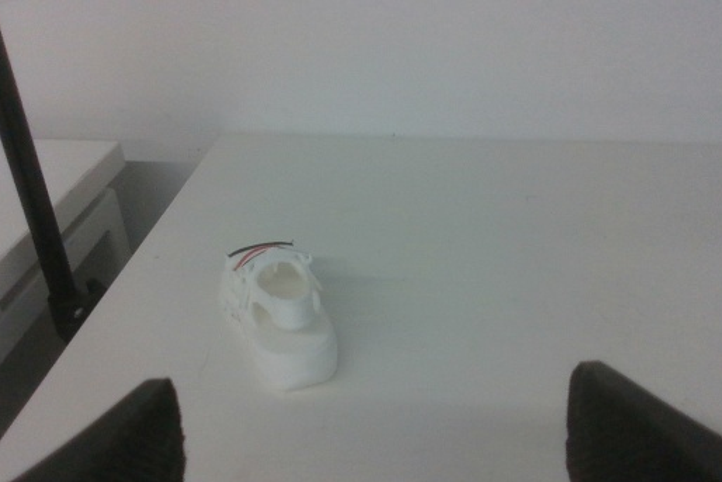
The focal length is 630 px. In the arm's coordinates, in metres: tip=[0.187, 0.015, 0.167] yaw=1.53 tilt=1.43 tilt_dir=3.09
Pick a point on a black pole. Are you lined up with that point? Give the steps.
Black pole: pixel (24, 169)
Spot straight below the gripper: below the picture
Gap right in the picture ≈ -0.225 m
Gap up in the picture ≈ 0.316 m
Picture right, in the arm's axes = (cos(yaw), sin(yaw)) = (cos(1.53), sin(1.53)) = (0.041, 0.999)
Picture up, in the arm's axes = (-sin(yaw), cos(yaw)) = (-0.999, 0.041)
Move = gap right × picture right + gap up × picture up = -0.225 × (0.041, 0.999) + 0.316 × (-0.999, 0.041) = (-0.325, -0.212) m
Target = tip + move = (0.187, 0.015) + (-0.325, -0.212) = (-0.138, -0.197) m
Distance to move = √((-0.325)² + (-0.212)²) = 0.388 m
Lined up (within 0.02 m)? 0.388 ≥ 0.02, so no
